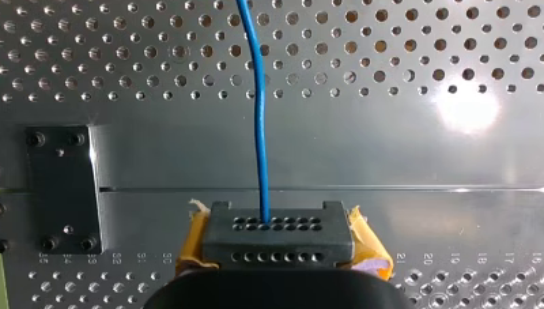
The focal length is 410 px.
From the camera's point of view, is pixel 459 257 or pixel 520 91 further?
pixel 459 257

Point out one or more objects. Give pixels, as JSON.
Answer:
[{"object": "dark holed block", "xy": [276, 229]}]

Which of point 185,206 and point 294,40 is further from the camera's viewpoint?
point 185,206

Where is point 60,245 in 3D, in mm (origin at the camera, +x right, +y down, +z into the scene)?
(-163, 70, 314)

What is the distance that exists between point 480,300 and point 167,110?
0.276 meters

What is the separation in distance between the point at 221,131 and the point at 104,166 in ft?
0.305

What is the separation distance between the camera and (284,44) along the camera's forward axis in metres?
0.287

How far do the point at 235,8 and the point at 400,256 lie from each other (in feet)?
0.709

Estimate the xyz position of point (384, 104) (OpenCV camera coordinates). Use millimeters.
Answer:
(79, -35, 291)

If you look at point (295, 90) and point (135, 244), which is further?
point (135, 244)

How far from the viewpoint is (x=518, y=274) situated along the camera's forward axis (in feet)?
1.008

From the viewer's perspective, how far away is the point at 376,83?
0.947 ft

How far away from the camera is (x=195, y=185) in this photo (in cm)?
30.7

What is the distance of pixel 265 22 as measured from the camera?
0.937 feet

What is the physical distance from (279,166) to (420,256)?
0.127 m

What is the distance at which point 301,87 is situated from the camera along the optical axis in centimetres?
29.1

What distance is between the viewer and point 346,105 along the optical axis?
292mm

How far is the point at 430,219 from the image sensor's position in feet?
0.994
